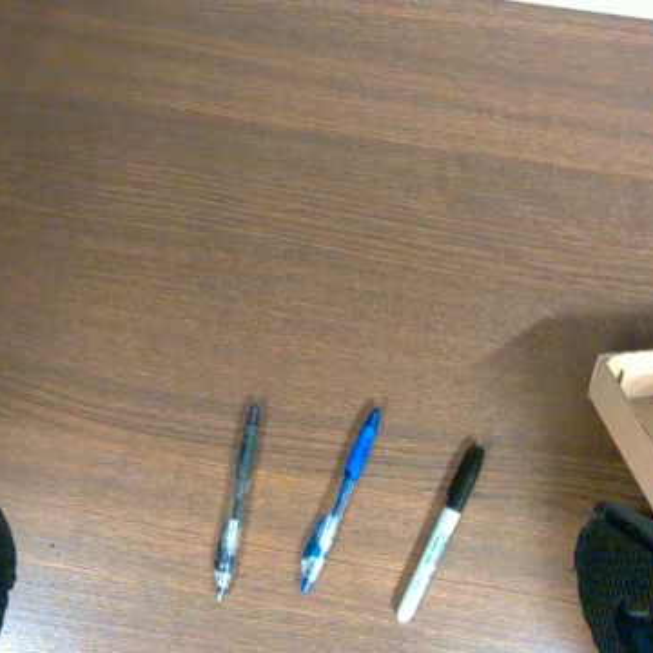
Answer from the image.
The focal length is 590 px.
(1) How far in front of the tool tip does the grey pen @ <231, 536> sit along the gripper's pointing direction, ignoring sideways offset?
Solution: 25 centimetres
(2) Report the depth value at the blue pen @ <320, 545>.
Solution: 43 centimetres
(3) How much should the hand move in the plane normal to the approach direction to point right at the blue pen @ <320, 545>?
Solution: right 1 centimetre / down 26 centimetres
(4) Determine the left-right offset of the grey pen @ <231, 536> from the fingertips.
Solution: left 5 centimetres
